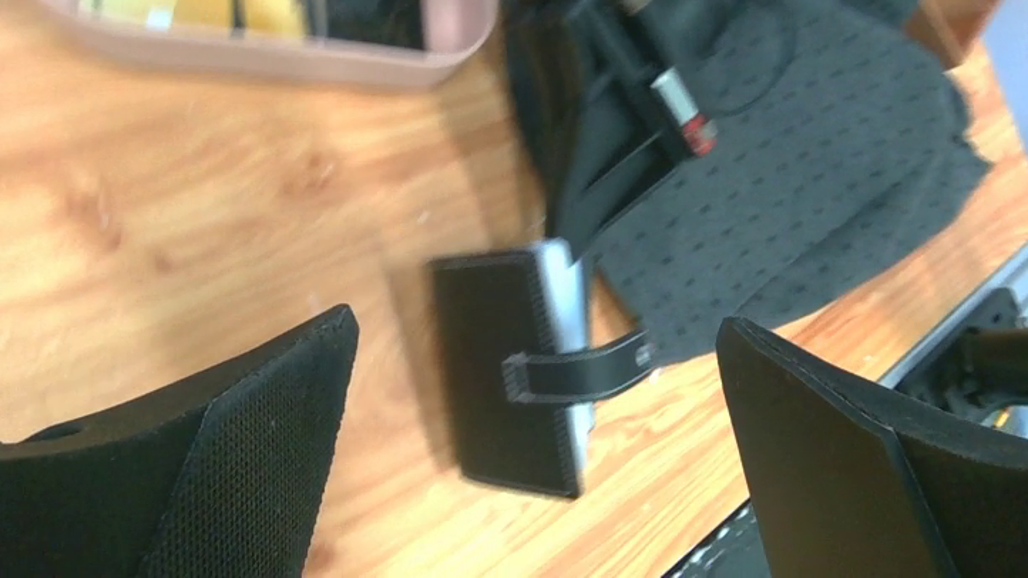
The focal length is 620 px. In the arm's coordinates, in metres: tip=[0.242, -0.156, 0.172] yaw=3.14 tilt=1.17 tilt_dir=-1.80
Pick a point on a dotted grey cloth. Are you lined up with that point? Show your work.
Dotted grey cloth: pixel (842, 171)
Spot straight below the gripper: (378, 352)
Error right in the image ≈ 0.293 m
Error up in the image ≈ 0.132 m
Image right, in the arm's axes = (cos(yaw), sin(yaw)) = (cos(3.14), sin(3.14)) = (-1.000, 0.002)
Image up, in the arm's axes = (-sin(yaw), cos(yaw)) = (-0.002, -1.000)
Move = error right * image right + error up * image up = 0.293 * (-1.000, 0.002) + 0.132 * (-0.002, -1.000) = (-0.293, -0.131) m
Goal = tip + move = (0.242, -0.156) + (-0.293, -0.131) = (-0.051, -0.287) m
Distance to move = sqrt((-0.293)^2 + (-0.131)^2) = 0.321 m
Lined up (within 0.02 m)? 0.321 >= 0.02, so no
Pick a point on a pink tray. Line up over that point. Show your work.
Pink tray: pixel (415, 69)
Spot straight below the gripper: (378, 352)
Error right in the image ≈ -0.003 m
Error up in the image ≈ 0.127 m
Image right, in the arm's axes = (cos(yaw), sin(yaw)) = (cos(3.14), sin(3.14)) = (-1.000, 0.002)
Image up, in the arm's axes = (-sin(yaw), cos(yaw)) = (-0.002, -1.000)
Move = error right * image right + error up * image up = -0.003 * (-1.000, 0.002) + 0.127 * (-0.002, -1.000) = (0.003, -0.127) m
Goal = tip + move = (0.242, -0.156) + (0.003, -0.127) = (0.245, -0.283) m
Distance to move = sqrt(0.003^2 + (-0.127)^2) = 0.127 m
Lined up to begin with (within 0.02 m)? 0.127 >= 0.02, so no
